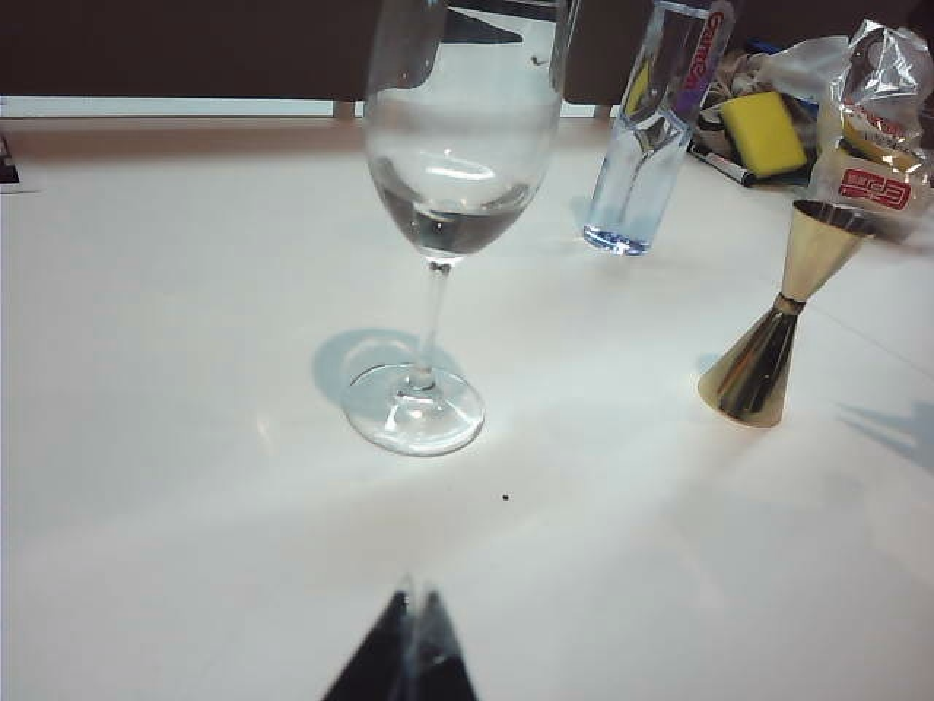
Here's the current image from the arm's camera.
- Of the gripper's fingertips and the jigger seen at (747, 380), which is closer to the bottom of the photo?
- The gripper's fingertips are closer to the bottom edge than the jigger seen at (747, 380).
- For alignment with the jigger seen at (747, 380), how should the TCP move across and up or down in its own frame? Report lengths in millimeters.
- Aligning the claw with the jigger seen at (747, 380) in the gripper frame takes 163mm right and 123mm down.
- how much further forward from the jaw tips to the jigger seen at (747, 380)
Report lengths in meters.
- Projected onto the approach axis, the distance from the fingertips to the jigger seen at (747, 380) comes to 0.268m.
